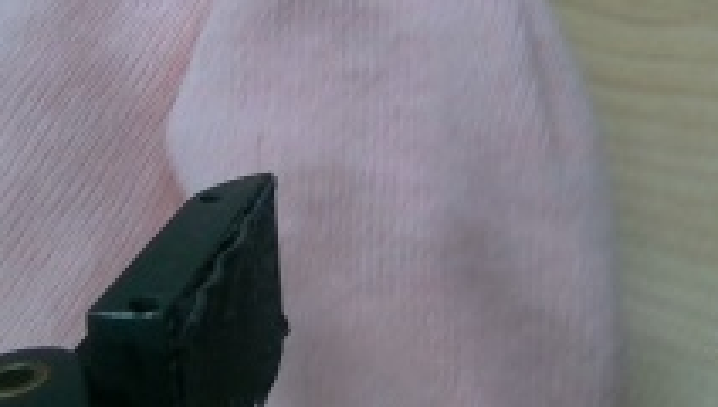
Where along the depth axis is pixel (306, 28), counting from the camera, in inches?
5.8 in.
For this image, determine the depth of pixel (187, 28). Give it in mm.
152 mm.
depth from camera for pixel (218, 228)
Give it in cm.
8.4 cm.
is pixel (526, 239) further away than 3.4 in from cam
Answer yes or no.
Yes.
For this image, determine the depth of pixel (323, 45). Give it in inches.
5.8 in.
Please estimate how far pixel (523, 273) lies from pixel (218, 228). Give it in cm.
6.6 cm.
